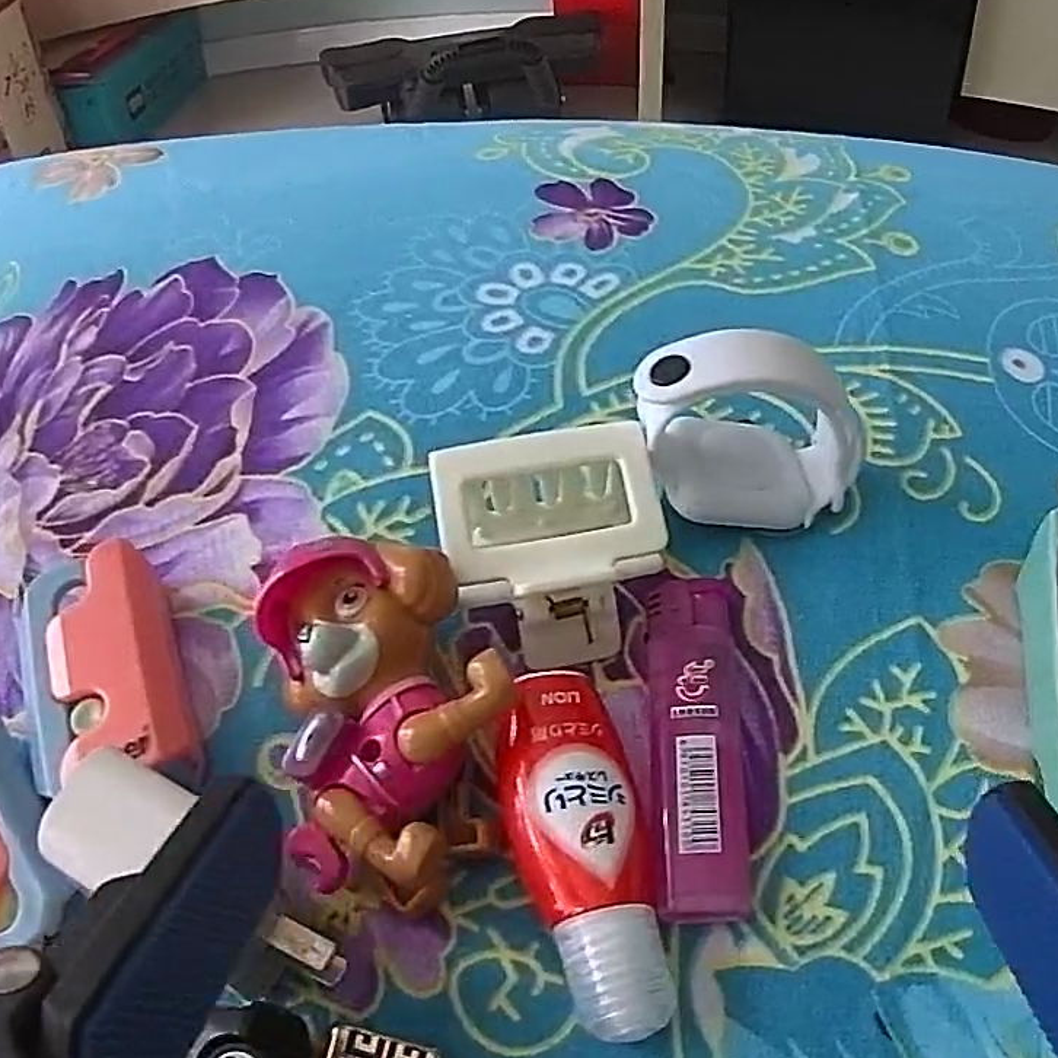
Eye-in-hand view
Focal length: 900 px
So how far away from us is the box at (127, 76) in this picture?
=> Approx. 121.6 cm.
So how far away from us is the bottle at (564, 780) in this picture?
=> Approx. 16.8 cm.
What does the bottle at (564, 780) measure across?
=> Approx. 2.5 cm.
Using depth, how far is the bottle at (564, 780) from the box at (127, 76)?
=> Approx. 156.6 cm.
